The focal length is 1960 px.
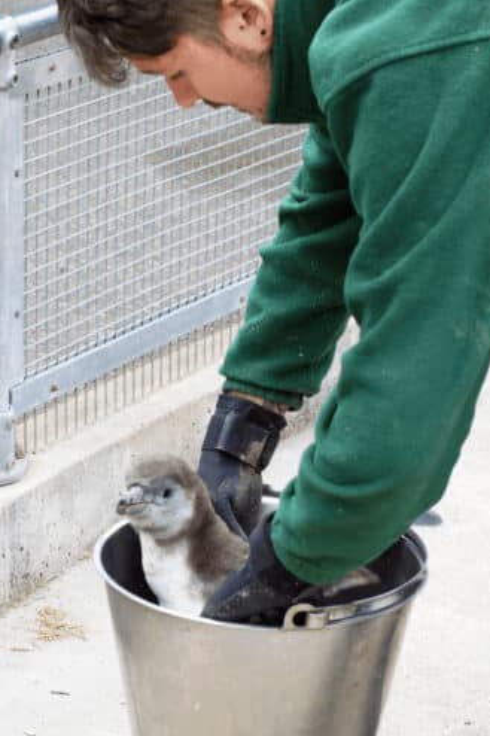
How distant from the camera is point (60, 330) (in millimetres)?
4435

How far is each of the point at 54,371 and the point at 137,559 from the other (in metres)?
1.11

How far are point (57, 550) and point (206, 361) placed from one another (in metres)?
0.87

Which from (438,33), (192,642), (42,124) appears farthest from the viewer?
(42,124)

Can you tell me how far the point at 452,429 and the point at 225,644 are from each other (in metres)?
0.61

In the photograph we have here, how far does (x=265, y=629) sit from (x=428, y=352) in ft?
2.12

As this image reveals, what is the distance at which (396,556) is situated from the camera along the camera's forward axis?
10.7 feet

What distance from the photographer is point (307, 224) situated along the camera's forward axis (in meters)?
3.12

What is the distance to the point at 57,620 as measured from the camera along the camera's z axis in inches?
167

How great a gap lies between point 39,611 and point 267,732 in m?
1.40

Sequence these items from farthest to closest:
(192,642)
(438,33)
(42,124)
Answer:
(42,124)
(192,642)
(438,33)

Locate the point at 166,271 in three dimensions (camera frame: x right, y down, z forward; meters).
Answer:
(-0.19, -0.23, 4.76)

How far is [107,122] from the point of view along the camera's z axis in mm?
4514

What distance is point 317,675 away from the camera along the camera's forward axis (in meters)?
2.93

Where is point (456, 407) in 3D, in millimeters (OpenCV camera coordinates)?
(261, 49, 2428)

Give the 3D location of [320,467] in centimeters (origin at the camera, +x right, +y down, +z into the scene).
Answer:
(10, 13, 250)

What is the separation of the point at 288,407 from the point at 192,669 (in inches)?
21.5

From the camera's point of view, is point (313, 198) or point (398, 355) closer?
point (398, 355)

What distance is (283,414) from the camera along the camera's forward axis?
333cm

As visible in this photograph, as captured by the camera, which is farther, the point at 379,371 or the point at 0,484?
the point at 0,484

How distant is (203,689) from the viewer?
2.94 meters

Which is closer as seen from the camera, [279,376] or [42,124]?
[279,376]

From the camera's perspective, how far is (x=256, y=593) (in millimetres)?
2829
